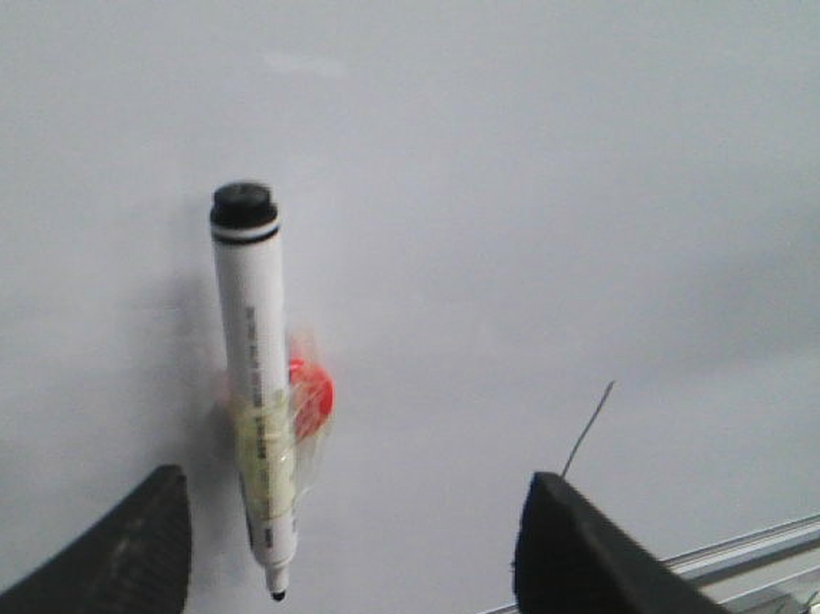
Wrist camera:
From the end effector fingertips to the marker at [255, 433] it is 7.1 centimetres.
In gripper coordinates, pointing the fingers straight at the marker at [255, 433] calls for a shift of 2.6 centimetres to the left and 2.0 centimetres down.
